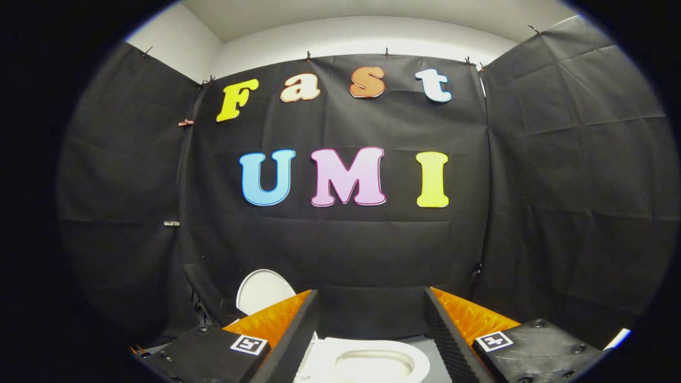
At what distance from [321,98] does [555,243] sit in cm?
137.9

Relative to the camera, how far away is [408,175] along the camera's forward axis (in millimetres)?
995

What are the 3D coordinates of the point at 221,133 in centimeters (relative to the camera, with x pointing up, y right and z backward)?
(41.3, -75.2, -115.9)

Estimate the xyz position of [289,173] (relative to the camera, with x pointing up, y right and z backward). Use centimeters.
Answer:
(10.6, -26.1, -107.4)

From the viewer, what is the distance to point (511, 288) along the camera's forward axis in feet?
2.191

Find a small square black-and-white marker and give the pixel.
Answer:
[249,345]

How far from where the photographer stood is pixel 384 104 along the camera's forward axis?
41.38 inches

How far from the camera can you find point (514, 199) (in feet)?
2.514

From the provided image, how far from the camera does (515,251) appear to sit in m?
0.712

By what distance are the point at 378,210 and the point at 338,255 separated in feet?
1.021

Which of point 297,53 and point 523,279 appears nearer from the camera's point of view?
point 523,279

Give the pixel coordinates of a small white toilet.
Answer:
(367, 369)

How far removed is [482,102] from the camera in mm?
958

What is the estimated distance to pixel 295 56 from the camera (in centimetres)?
118.4

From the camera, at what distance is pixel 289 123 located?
3.625ft

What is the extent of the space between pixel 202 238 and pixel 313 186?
80.2 centimetres

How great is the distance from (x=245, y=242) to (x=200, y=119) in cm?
100.5

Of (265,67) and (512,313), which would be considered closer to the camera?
(512,313)

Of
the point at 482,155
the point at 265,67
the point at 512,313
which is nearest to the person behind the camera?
the point at 512,313
